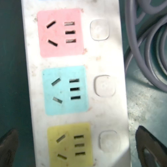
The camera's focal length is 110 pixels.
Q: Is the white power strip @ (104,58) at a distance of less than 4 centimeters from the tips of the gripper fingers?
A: No
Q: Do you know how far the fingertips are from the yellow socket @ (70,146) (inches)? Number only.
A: 0.4
